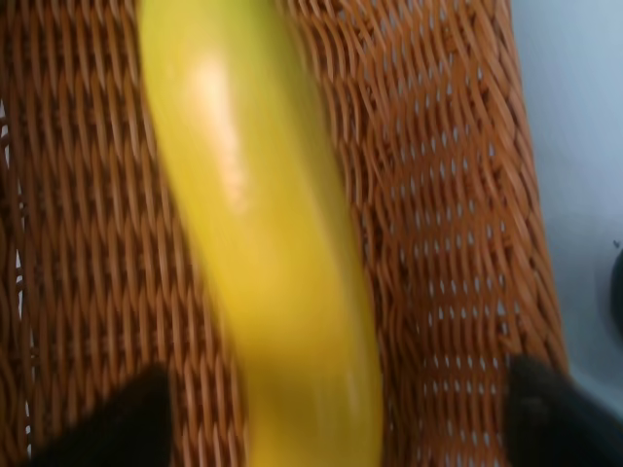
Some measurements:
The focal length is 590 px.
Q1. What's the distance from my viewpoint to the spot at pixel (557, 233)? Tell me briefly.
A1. Depth: 0.256 metres.

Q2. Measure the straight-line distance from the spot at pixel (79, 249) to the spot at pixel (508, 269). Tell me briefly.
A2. I get 0.130 metres.

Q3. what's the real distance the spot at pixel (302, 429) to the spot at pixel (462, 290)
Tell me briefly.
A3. Looks like 0.068 metres.

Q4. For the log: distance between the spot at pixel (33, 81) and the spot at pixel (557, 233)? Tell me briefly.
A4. About 0.209 metres apart.

